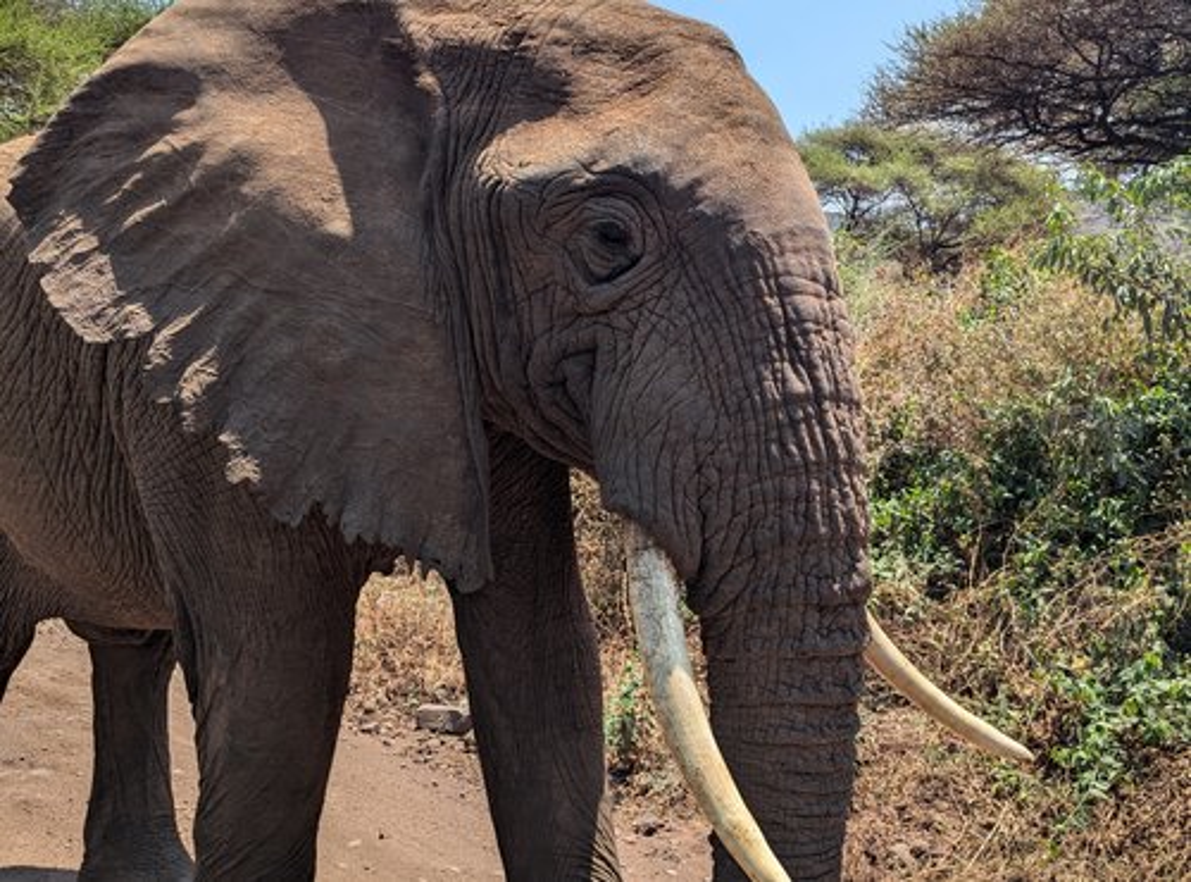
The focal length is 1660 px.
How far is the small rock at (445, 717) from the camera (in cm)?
636.3
